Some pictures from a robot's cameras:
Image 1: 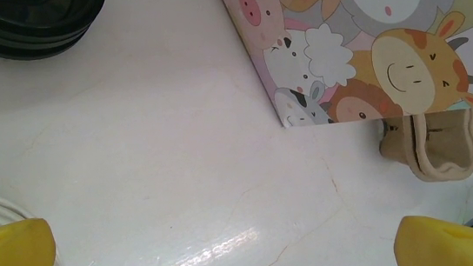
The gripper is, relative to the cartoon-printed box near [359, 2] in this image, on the left.
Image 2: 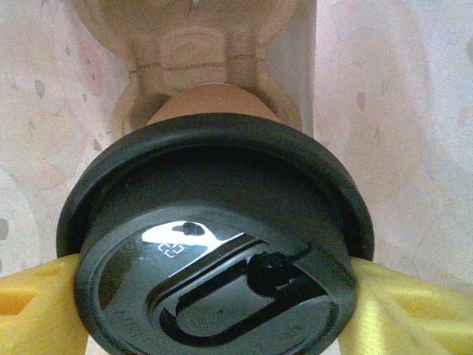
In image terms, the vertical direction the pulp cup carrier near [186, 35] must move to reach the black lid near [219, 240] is down.
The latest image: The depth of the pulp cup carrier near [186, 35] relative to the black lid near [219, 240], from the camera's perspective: farther.
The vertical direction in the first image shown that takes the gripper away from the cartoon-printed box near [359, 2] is down.
